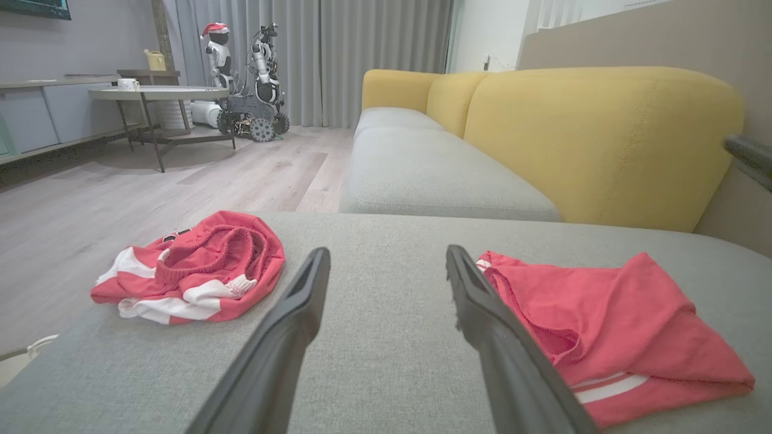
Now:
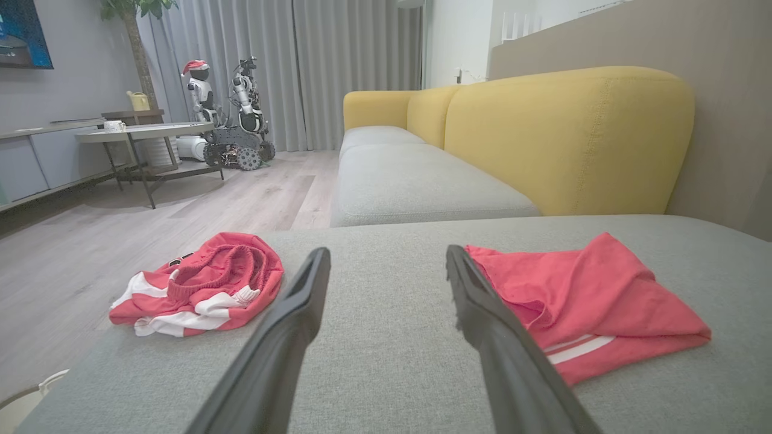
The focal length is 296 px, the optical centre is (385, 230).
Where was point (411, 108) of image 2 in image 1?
[432, 92]
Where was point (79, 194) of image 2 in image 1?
[90, 151]
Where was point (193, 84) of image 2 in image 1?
[212, 48]
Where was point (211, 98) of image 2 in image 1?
[229, 64]
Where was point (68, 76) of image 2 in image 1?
[85, 29]
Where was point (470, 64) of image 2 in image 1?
[499, 51]
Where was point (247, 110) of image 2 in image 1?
[264, 79]
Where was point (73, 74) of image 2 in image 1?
[91, 27]
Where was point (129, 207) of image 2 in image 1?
[139, 169]
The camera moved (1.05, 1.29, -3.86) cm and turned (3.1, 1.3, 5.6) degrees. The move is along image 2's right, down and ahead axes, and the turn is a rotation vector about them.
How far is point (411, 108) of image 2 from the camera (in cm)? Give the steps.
In image 1: (432, 92)
Lens distortion: small
Without the rotation = (432, 92) rotated by (-3.1, -1.3, -5.6) degrees = (412, 108)
Shift in x = 412 − 411 = 1 px, too small to triangulate
Depth ≈ 261.3 cm
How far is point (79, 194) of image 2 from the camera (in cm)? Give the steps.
In image 1: (90, 151)
Lens distortion: too large to triangulate
Depth ≈ 208.2 cm
